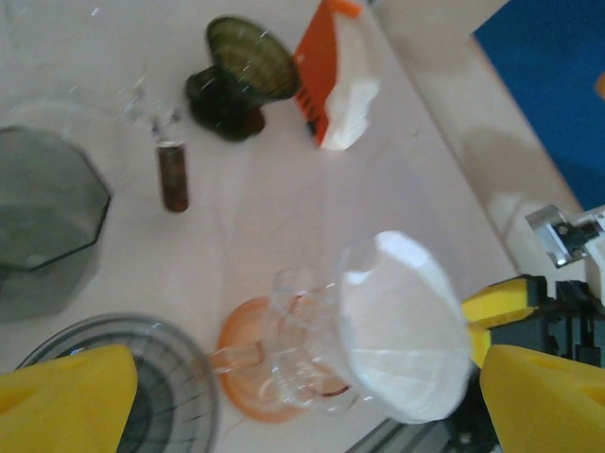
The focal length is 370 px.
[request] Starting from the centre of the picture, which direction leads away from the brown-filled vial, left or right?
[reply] right
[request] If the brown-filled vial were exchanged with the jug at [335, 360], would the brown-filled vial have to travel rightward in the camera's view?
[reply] yes
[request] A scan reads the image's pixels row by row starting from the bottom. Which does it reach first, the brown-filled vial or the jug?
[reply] the jug
